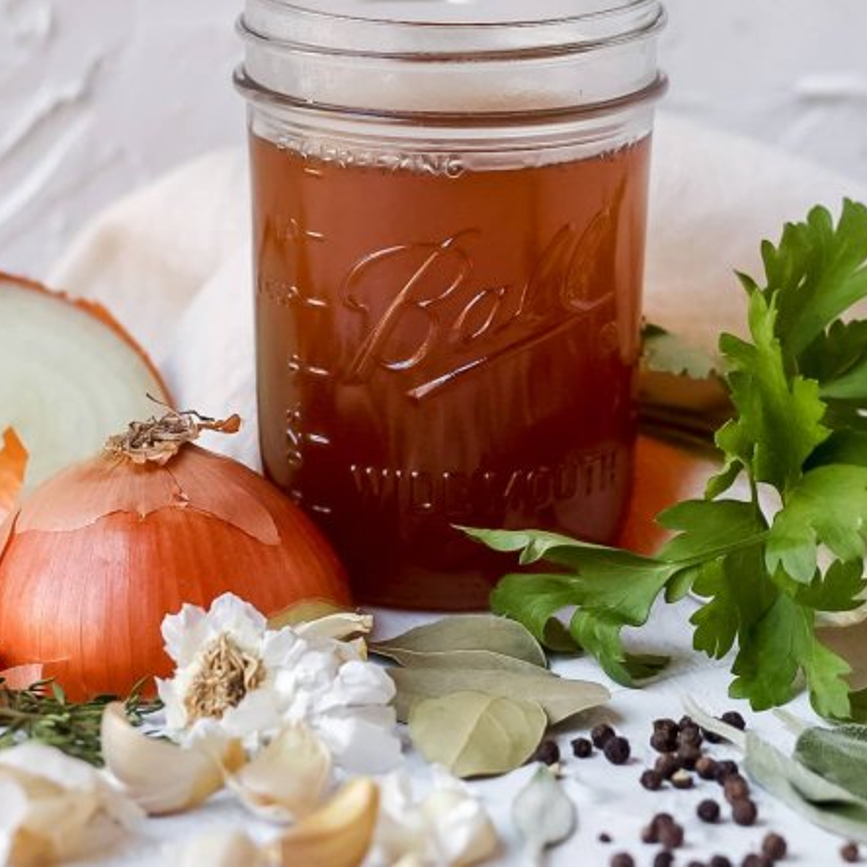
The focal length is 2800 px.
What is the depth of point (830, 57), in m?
0.742
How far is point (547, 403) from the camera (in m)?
0.547
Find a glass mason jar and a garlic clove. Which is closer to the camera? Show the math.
Glass mason jar: pixel (448, 248), depth ≈ 53.1 cm
Garlic clove: pixel (165, 764), depth ≈ 47.1 cm
Depths: 47.1 < 53.1
Answer: garlic clove
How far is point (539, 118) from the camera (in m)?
0.524
